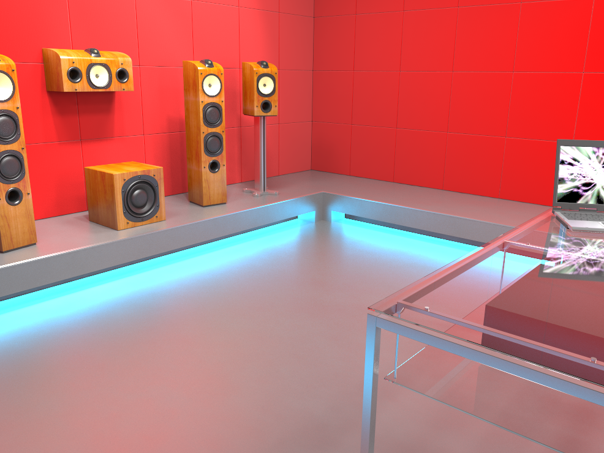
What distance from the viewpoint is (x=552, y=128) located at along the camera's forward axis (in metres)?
4.09

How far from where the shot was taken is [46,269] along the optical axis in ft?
9.50

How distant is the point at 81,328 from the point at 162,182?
1.23 metres

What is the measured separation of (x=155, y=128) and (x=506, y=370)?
11.9ft

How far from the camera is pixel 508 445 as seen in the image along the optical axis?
184 cm

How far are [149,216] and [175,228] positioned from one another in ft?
0.65

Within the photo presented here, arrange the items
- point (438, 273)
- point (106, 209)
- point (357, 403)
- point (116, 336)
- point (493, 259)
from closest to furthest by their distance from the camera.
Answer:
point (438, 273) < point (493, 259) < point (357, 403) < point (116, 336) < point (106, 209)

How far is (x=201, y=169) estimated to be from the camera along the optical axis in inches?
155

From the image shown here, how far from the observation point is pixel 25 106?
3.42 metres

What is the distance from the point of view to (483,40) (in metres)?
4.30

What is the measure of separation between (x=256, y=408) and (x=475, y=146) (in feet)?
10.7

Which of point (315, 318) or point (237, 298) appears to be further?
point (237, 298)

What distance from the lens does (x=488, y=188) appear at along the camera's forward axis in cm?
450

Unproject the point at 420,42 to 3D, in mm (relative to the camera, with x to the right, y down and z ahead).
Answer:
(1012, -1572, 4642)

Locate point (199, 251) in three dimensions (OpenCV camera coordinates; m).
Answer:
(-0.72, 0.17, 3.82)

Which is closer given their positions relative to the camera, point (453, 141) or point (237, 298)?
point (237, 298)

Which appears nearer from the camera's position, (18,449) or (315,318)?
(18,449)

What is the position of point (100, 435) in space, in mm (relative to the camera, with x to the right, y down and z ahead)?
(-691, 716, 1859)

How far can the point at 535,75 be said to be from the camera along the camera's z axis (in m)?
4.10

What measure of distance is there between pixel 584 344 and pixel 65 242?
9.30 ft

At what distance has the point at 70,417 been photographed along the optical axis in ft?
6.42

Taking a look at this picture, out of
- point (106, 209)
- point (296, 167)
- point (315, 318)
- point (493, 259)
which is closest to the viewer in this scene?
point (493, 259)

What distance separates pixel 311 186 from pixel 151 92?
1574 millimetres
